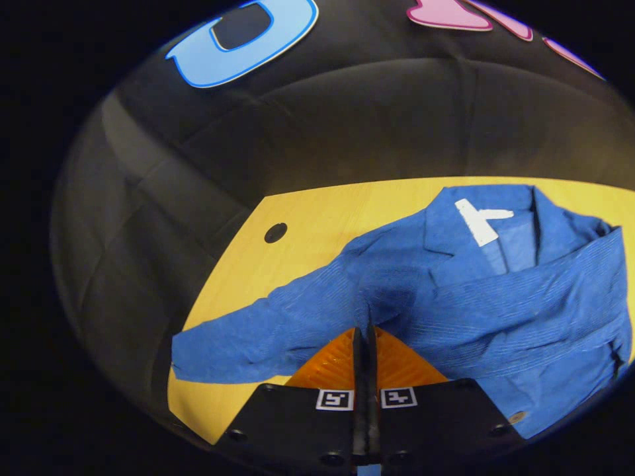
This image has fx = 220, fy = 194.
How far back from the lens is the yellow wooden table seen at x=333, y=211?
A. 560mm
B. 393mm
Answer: B.
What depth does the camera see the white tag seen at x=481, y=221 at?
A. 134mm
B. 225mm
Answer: B.
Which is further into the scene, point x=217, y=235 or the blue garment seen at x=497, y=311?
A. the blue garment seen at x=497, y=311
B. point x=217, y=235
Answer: B.
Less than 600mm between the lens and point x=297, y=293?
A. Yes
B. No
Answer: A.
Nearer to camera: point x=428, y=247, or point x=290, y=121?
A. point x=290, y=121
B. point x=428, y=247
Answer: B.
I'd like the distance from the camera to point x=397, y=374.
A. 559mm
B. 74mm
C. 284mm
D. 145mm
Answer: B.
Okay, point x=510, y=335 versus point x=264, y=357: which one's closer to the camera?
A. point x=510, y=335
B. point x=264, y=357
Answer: A.
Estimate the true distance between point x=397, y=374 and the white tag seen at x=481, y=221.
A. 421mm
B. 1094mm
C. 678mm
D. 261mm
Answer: D.
